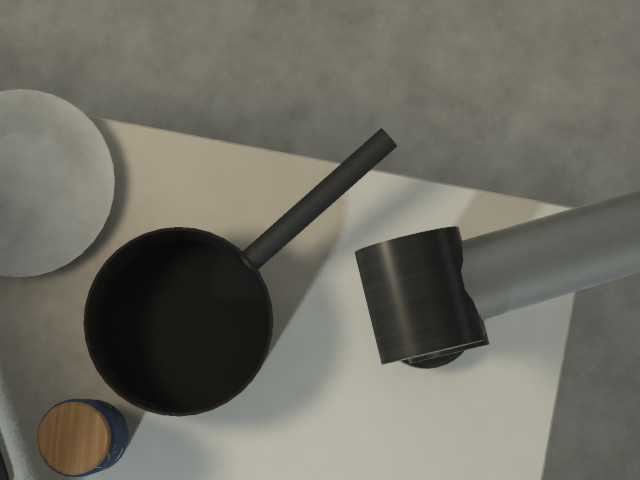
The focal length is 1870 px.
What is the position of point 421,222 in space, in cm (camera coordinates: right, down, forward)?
(9.7, -1.7, 178.1)

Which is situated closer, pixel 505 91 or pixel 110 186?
pixel 110 186

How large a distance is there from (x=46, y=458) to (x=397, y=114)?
1046 mm

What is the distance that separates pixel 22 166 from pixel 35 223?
0.056m

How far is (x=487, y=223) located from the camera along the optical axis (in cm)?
178.2

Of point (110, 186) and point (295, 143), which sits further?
point (295, 143)

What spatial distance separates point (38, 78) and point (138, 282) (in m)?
0.827

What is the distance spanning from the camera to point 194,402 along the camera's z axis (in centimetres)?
176.0

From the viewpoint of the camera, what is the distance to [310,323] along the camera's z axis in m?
1.772

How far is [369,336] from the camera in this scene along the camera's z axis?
1771 mm

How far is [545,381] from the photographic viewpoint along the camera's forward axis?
1769 mm

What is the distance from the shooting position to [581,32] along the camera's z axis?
254.1cm

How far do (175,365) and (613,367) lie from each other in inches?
35.80

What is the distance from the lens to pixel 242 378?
69.38 inches

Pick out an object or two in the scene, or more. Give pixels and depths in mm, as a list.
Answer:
- jar (82,437): 1607 mm

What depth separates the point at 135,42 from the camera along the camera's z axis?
2533 mm

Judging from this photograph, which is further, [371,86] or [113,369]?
[371,86]

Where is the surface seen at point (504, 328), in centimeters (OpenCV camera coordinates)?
(17.5, 8.4, 177.3)
